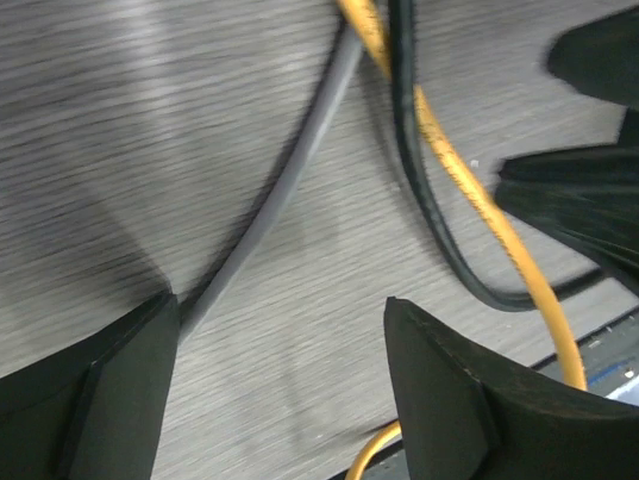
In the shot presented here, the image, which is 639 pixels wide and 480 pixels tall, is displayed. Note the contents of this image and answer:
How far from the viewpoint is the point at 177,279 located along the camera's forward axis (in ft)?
0.475

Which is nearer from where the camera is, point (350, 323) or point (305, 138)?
point (305, 138)

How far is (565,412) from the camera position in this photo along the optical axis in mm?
64

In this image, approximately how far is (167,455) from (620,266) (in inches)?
6.34

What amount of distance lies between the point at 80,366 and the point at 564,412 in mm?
75

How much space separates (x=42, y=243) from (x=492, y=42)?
0.450 feet

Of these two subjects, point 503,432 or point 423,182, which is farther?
point 423,182

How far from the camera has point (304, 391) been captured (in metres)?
0.211

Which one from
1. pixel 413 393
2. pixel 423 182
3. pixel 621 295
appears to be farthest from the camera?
pixel 621 295

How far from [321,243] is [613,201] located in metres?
0.084

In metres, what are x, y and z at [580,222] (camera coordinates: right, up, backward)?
(0.058, 0.004, -0.118)

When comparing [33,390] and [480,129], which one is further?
[480,129]

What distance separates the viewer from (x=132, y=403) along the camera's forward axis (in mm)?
102

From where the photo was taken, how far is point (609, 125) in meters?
0.216

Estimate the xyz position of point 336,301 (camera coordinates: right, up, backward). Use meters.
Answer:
(0.006, -0.023, -0.189)

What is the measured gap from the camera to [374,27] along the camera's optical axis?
125 mm

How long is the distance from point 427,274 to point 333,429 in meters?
0.090

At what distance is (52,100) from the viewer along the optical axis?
10.2 cm

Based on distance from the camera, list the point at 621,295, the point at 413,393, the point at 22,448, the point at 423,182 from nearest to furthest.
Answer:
1. the point at 22,448
2. the point at 413,393
3. the point at 423,182
4. the point at 621,295

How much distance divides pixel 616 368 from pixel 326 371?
310 mm

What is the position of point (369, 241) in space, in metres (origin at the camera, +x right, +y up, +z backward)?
(0.017, 0.000, -0.179)

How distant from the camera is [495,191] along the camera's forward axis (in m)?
0.126

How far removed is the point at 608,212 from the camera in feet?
0.368
